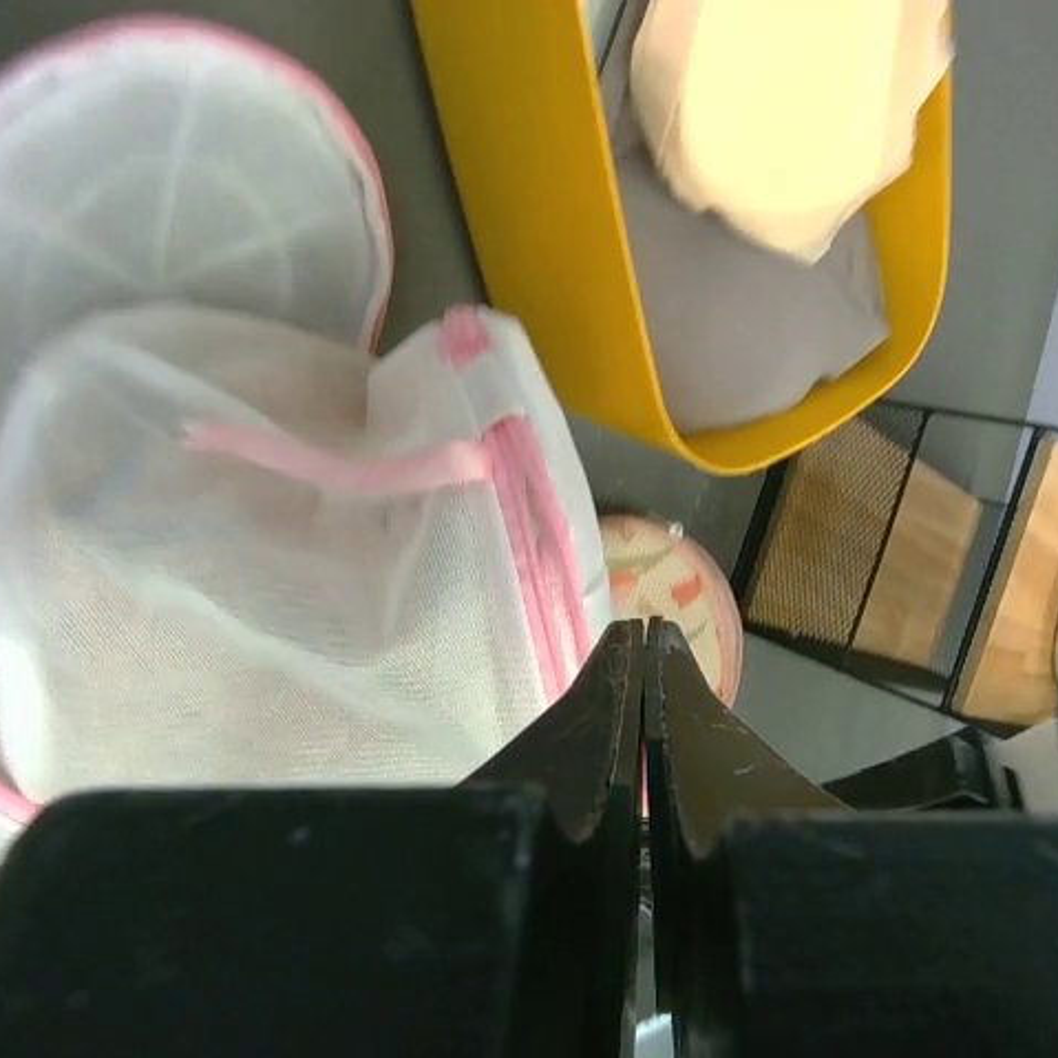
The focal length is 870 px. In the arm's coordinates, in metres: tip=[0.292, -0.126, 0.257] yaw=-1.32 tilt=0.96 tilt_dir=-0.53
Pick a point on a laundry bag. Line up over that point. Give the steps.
Laundry bag: at (277, 557)
Spot straight below the gripper: (398, 550)
Error right in the picture ≈ -0.019 m
Error up in the picture ≈ -0.003 m
Picture right, in the arm's axes = (cos(yaw), sin(yaw)) = (cos(-1.32), sin(-1.32)) = (0.248, -0.969)
Picture up, in the arm's axes = (-sin(yaw), cos(yaw)) = (0.969, 0.248)
Move = error right × picture right + error up × picture up = -0.019 × (0.248, -0.969) + (-0.003) × (0.969, 0.248) = (-0.008, 0.018) m
Goal = tip + move = (0.292, -0.126) + (-0.008, 0.018) = (0.284, -0.108) m
Distance to move = √((-0.008)² + 0.018²) = 0.01970 m
Lined up before the move (within 0.02 m)? 0.01970 < 0.02, so yes
